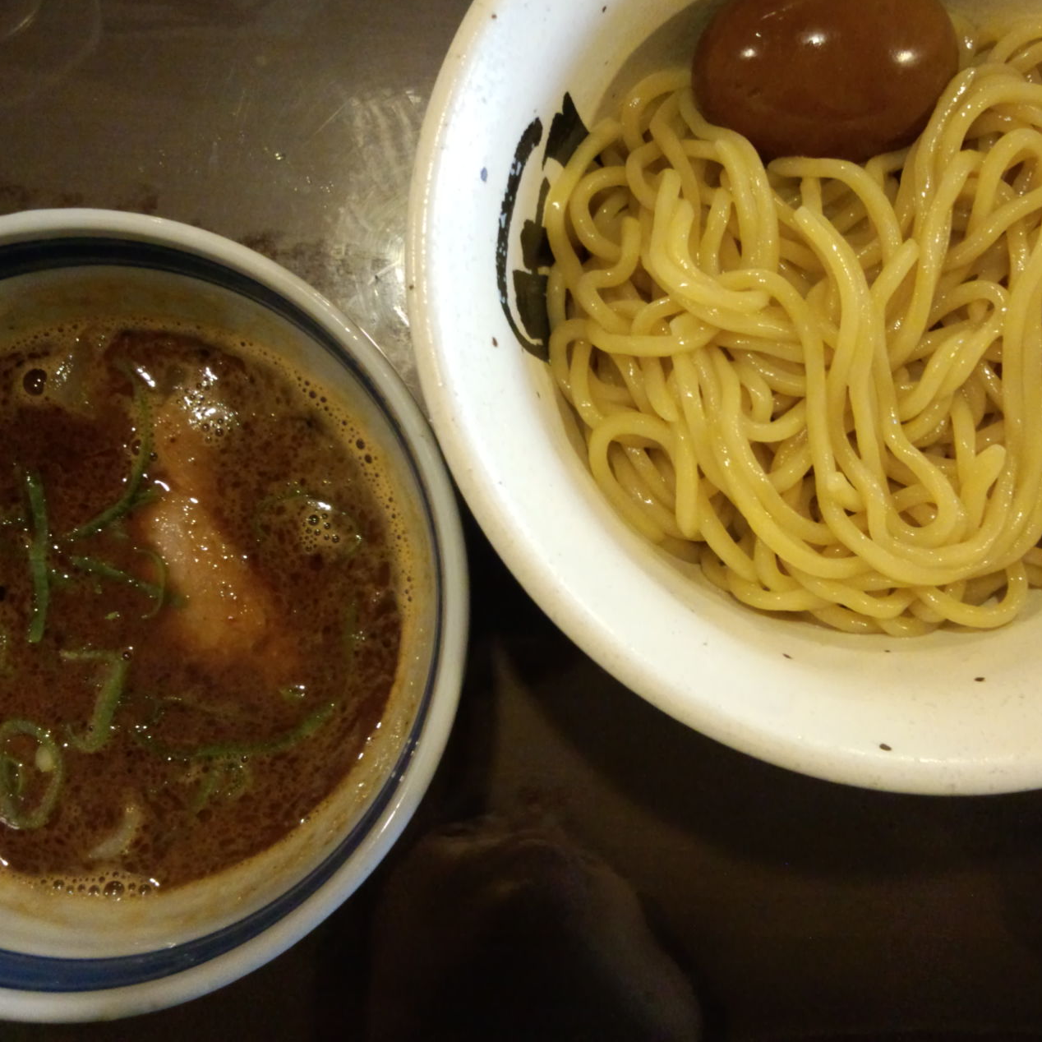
1. Length of the chopped green onion near (38, 556) (longest side) in cm?
About 3.5 centimetres.
2. How far is the brown broth near (186, 659) from where the picture was taken in cm?
Around 27.3 centimetres.
